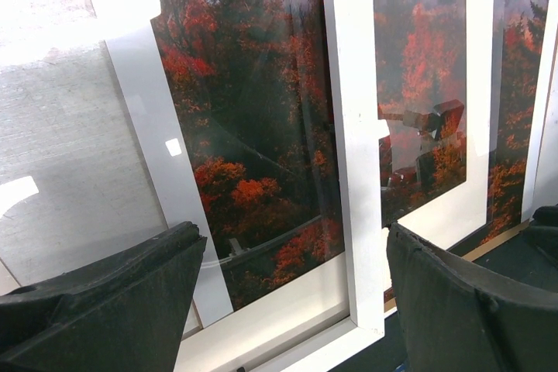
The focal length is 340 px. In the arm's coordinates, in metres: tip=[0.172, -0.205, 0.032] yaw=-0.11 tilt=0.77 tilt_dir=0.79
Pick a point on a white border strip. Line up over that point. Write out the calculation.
White border strip: at (551, 32)
Going straight down, the gripper lands at: (268, 212)
Offset right in the image ~ 0.230 m
Offset up in the image ~ 0.099 m
Image right, in the arm's axes = (cos(yaw), sin(yaw)) = (cos(-0.11), sin(-0.11)) = (0.994, -0.110)
Image up, in the arm's axes = (-sin(yaw), cos(yaw)) = (0.110, 0.994)
Move = offset right * image right + offset up * image up = 0.230 * (0.994, -0.110) + 0.099 * (0.110, 0.994) = (0.240, 0.073) m
New position = tip + move = (0.172, -0.205) + (0.240, 0.073) = (0.412, -0.132) m
Distance to move = sqrt(0.240**2 + 0.073**2) = 0.251 m
Lined up to begin with (within 0.02 m)? 0.251 >= 0.02, so no
